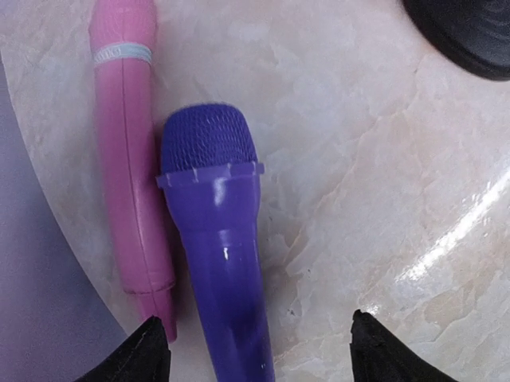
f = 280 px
Input: Pretend the robot grabs the pink microphone at [123, 25] and brings it to the purple microphone at [209, 182]. Does the gripper carry it left or right in the frame?
Output: right
Input: Is advancing the gripper 7 centimeters too little to take its fingertips up to the pink microphone at [123, 25]? (yes/no)
Output: Yes.
Input: As seen in the frame, should the purple microphone at [209, 182] be carried up or down to reach the pink microphone at [123, 25]?
Output: up
Input: Can you tell me whether moving the gripper 8 centimeters forward would leave its fingertips short of the purple microphone at [209, 182]? (yes/no)
Output: No.
